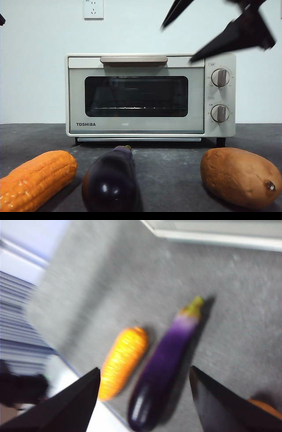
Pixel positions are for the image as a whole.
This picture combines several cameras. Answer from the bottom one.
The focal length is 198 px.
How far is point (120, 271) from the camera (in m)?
0.427
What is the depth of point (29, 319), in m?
0.643
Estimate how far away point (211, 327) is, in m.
0.278
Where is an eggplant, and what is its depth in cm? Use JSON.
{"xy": [165, 366], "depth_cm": 25.7}
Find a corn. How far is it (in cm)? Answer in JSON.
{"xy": [121, 361], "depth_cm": 31.7}
